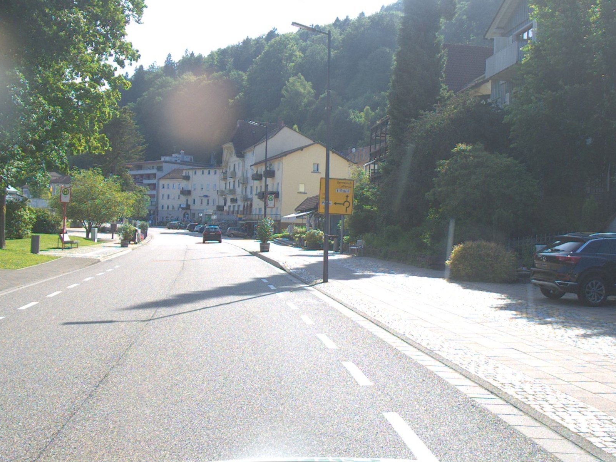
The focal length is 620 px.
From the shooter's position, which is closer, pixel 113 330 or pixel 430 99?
pixel 113 330

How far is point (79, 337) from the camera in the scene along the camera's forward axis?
8.74 m

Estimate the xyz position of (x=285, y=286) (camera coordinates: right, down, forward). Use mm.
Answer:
(-592, 1423, 16628)

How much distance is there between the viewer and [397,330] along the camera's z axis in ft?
31.6

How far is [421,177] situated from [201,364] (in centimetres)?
2280

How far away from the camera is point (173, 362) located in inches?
280

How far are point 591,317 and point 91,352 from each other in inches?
357

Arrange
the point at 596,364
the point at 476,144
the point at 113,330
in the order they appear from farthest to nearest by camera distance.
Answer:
the point at 476,144 → the point at 113,330 → the point at 596,364

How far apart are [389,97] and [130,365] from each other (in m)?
32.5

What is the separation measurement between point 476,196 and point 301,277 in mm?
7946

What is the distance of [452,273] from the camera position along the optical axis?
19.7 m

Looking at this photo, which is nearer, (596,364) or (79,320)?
(596,364)

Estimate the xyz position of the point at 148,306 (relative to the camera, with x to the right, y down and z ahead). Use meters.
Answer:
(-3.15, 1.41, 12.19)

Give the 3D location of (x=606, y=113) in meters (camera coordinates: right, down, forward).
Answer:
(11.89, -4.47, 24.94)

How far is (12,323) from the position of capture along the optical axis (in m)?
9.82

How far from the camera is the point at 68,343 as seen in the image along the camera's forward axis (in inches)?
324

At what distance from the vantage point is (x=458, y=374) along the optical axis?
266 inches

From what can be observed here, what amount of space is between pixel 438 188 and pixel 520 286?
791 cm

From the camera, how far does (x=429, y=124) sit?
95.0 feet

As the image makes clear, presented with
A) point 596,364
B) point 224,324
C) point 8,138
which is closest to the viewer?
point 596,364

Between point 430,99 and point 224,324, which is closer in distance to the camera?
point 224,324

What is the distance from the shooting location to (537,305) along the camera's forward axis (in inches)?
530

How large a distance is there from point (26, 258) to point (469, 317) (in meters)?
19.0
